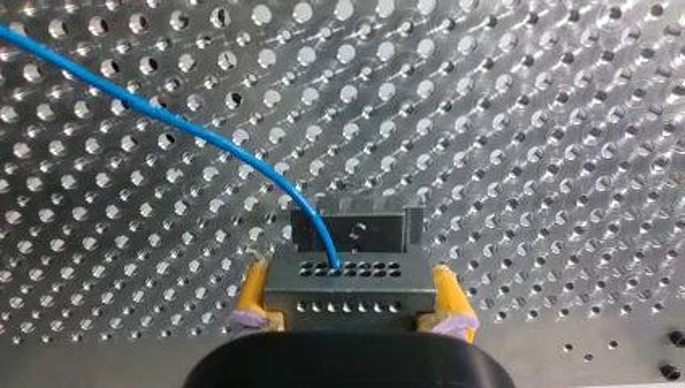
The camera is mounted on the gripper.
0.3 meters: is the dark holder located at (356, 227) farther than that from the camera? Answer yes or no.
No

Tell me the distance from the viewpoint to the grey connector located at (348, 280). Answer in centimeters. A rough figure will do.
Roughly 12 centimeters

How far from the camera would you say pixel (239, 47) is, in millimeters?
Roughly 239 millimeters

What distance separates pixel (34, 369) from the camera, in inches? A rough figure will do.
Roughly 13 inches

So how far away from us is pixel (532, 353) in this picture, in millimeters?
Roughly 322 millimeters

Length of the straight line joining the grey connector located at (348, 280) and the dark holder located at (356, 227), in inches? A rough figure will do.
Roughly 1 inch

